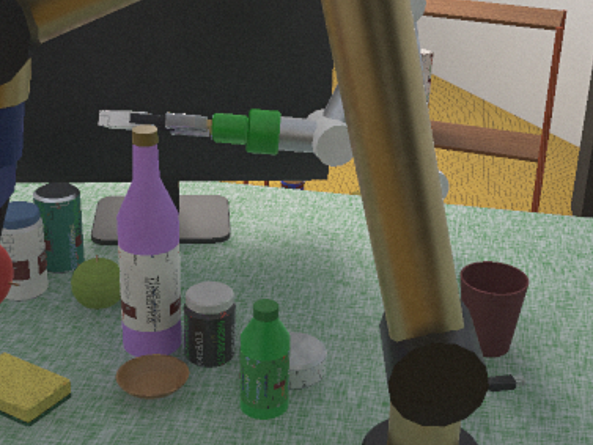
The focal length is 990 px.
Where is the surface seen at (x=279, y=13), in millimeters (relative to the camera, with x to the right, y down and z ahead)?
(-27, -321, 1513)

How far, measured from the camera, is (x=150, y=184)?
1211 millimetres

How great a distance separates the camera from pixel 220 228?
161.4cm

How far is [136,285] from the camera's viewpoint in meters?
1.249

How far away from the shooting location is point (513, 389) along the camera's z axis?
1245mm

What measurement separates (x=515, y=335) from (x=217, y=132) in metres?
0.494

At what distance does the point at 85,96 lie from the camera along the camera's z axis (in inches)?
60.80

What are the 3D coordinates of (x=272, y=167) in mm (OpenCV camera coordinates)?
(-38, -91, 1625)

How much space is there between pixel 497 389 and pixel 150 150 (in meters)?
0.523

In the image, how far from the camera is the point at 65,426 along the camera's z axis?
116.6cm

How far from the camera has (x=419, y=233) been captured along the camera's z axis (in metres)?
0.927

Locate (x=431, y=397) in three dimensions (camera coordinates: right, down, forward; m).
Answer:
(0.135, 0.174, 0.987)

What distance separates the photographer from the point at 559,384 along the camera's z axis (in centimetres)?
126.0

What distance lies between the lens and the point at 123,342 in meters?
1.313

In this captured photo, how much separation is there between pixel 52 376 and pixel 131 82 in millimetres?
522

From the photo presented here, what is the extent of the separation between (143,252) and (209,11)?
45.4 cm
